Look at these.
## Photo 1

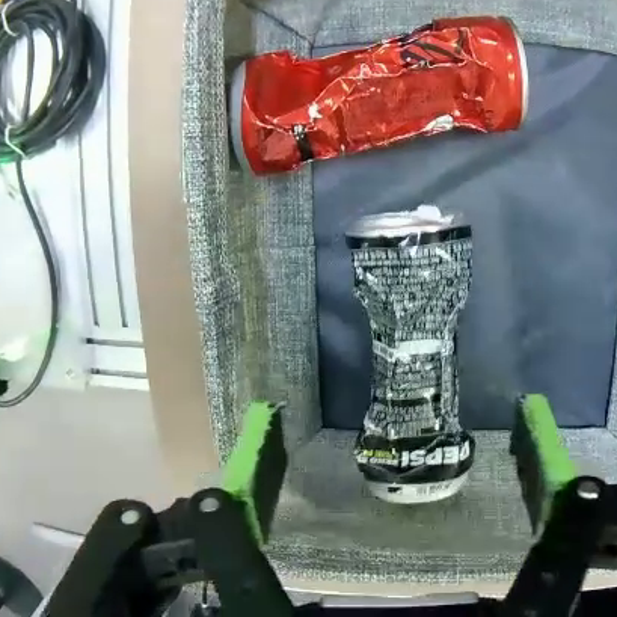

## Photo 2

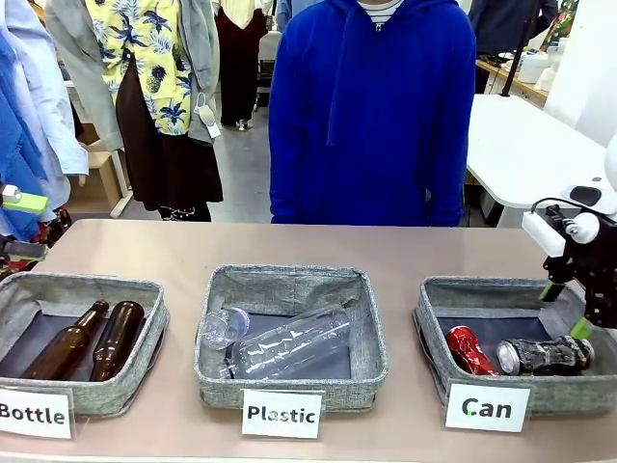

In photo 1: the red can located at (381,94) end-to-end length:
11.6 cm
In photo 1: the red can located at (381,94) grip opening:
4.3 cm
